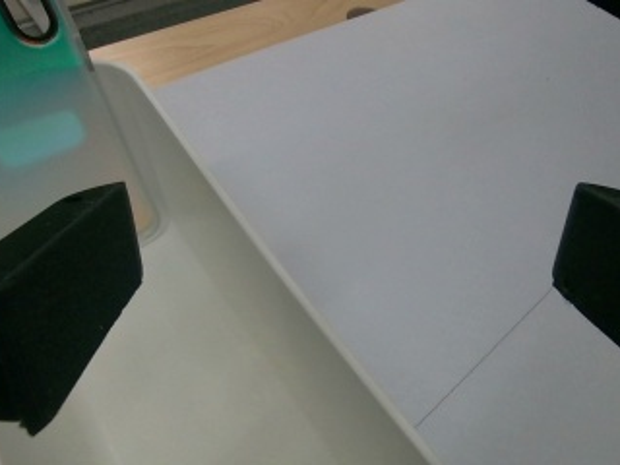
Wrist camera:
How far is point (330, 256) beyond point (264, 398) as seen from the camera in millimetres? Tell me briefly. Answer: The range offset of point (330, 256) beyond point (264, 398) is 53 mm.
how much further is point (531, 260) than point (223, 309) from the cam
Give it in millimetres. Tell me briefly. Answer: The front-to-back separation from point (223, 309) back to point (531, 260) is 45 mm.
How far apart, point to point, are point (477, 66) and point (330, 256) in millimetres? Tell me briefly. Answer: Measured point to point, point (477, 66) and point (330, 256) are 264 mm apart.
